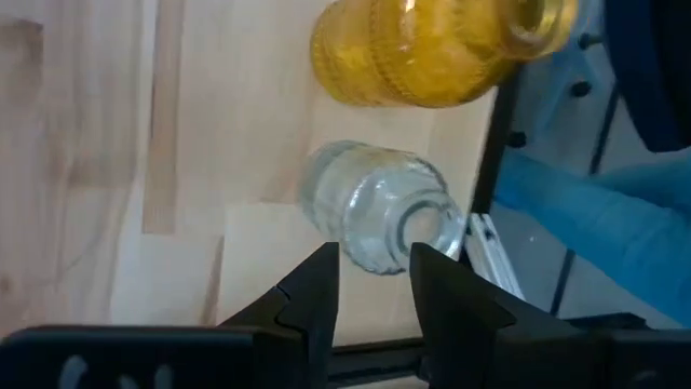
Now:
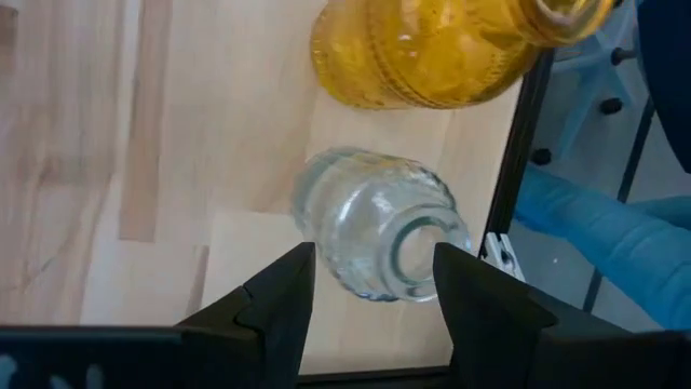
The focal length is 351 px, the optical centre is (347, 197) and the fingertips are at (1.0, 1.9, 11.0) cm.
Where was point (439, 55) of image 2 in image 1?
[431, 62]
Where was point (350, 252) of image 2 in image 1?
[359, 233]
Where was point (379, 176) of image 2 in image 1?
[381, 167]
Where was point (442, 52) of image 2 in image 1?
[433, 59]
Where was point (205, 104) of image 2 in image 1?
[217, 104]
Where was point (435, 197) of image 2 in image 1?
[430, 183]
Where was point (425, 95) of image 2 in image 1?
[420, 96]
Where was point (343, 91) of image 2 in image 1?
[344, 91]
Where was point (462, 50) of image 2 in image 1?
[450, 57]
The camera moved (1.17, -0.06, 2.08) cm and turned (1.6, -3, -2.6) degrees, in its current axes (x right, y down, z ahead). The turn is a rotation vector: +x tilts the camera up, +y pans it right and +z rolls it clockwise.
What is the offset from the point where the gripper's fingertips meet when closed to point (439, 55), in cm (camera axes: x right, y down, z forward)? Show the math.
In image 1: (431, 62)
Lens distortion: small
With the camera's turn undone = (431, 62) rotated by (-1.6, 3, 2.6) degrees = (456, 76)
Disparity in y = 76 - 55 = 21 px
Pixels from centre = 76 - 197 = -121 px
Depth = (focal length × move down - pixels from centre × move ahead) / disparity = (351 × (-0.06) - (-121) × 2.08) / 21 = (-21.06 - (-251.68)) / 21 = 230.62 / 21 = 11.0 cm
Right of the camera = (x - centre x) × depth / focal length = (439 - 347) × 11.0 / 351 = 2.9 cm
Down from the camera = (y - centre y) × depth / focal length = (55 - 197) × 11.0 / 351 = -4.5 cm
From the fingertips = (right, down, depth) - fingertips = (2.9, -4.5, 11.0) - (1.0, 1.9, 11.0) = (1.9, -6.4, 0.0) cm
Between the fingers? no
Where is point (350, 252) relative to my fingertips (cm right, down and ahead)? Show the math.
In image 1: (359, 233)
Lens distortion: small
With the camera's turn undone = (359, 233) rotated by (-1.6, 3, 2.6) degrees = (376, 244)
Disparity in x = 376 - 350 = 26 px
Pixels from centre = 376 - 347 = 29 px
Depth = (focal length × move right - pixels from centre × move ahead) / disparity = (351 × 1.17 - 29 × 2.08) / 26 = (410.67 - 60.32) / 26 = 350.35 / 26 = 13.5 cm
Right of the camera = (x - centre x) × depth / focal length = (350 - 347) × 13.5 / 351 = 0.1 cm
Down from the camera = (y - centre y) × depth / focal length = (252 - 197) × 13.5 / 351 = 2.1 cm
From the fingertips = (right, down, depth) - fingertips = (0.1, 2.1, 13.5) - (1.0, 1.9, 11.0) = (-0.9, 0.2, 2.5) cm
Between the fingers? no
